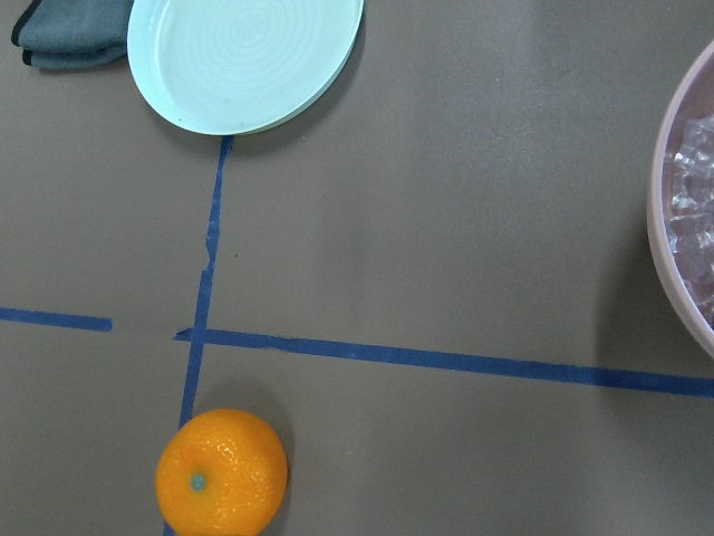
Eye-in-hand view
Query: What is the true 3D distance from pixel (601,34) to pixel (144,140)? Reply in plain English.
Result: The actual distance between pixel (601,34) and pixel (144,140) is close to 330 mm.
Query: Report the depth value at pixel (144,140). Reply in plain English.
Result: The range from the camera to pixel (144,140) is 399 mm.
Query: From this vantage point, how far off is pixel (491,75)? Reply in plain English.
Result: The distance from the camera to pixel (491,75) is 335 mm.
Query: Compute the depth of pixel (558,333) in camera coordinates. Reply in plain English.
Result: In this image, the depth of pixel (558,333) is roughly 299 mm.
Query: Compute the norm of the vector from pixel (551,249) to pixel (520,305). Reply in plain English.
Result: The distance separating pixel (551,249) and pixel (520,305) is roughly 38 mm.
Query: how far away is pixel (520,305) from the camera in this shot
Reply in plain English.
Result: The range from the camera to pixel (520,305) is 307 mm.
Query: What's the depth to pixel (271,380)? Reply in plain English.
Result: Relative to the camera, pixel (271,380) sits at a depth of 340 mm.
